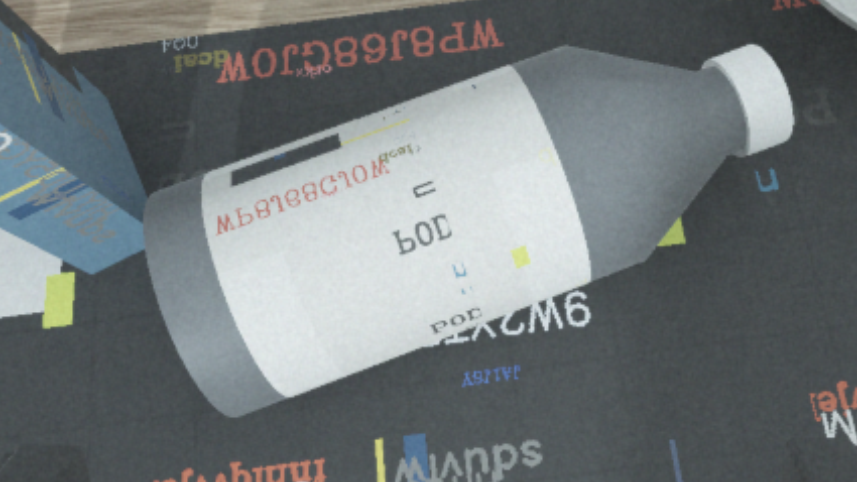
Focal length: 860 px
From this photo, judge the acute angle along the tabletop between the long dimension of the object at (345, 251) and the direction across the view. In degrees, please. 19 deg
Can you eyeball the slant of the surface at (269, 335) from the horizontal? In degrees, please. 44 deg
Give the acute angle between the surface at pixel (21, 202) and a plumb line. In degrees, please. 0 deg
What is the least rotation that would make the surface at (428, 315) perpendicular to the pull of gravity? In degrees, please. 66 deg
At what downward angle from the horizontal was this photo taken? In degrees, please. 71 deg
